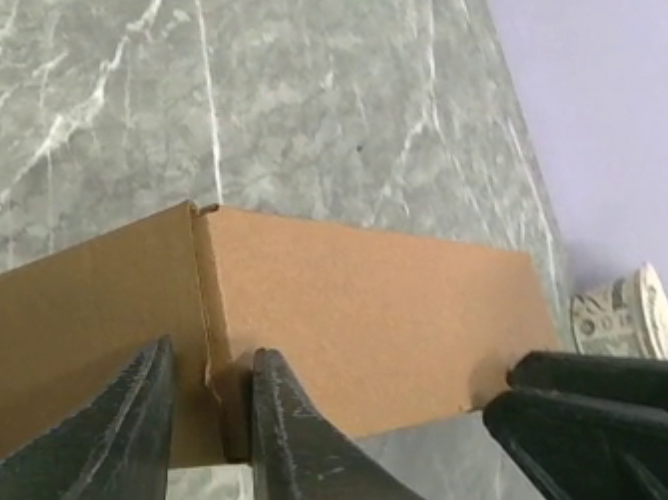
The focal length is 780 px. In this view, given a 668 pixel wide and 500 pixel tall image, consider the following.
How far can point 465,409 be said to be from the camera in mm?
221

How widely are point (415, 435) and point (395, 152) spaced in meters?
0.155

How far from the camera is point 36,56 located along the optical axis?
0.241 meters

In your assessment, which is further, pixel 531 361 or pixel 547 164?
pixel 547 164

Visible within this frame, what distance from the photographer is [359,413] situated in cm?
17.3

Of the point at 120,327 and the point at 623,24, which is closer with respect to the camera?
the point at 120,327

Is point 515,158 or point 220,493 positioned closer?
point 220,493

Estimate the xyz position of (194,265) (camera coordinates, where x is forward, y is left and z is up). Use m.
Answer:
(0.148, 0.027, -0.003)

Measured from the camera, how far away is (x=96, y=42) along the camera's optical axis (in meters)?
0.265

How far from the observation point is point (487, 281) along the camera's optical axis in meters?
0.257

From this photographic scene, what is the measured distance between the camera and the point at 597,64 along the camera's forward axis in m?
0.653

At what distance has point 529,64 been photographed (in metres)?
0.674

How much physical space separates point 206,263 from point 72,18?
0.151m

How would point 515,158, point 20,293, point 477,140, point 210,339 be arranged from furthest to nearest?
point 515,158, point 477,140, point 20,293, point 210,339

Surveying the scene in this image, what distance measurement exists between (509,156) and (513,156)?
10mm

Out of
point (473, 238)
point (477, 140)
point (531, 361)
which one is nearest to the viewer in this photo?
point (531, 361)

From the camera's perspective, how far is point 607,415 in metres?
0.205

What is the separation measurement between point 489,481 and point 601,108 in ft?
1.152

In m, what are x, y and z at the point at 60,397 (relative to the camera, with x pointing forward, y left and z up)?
(0.166, 0.060, -0.033)

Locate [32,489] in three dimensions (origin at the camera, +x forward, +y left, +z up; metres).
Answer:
(0.076, 0.031, -0.024)

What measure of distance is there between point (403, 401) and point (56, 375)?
0.082 metres

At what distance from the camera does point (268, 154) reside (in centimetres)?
33.5

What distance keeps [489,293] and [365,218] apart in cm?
14.7
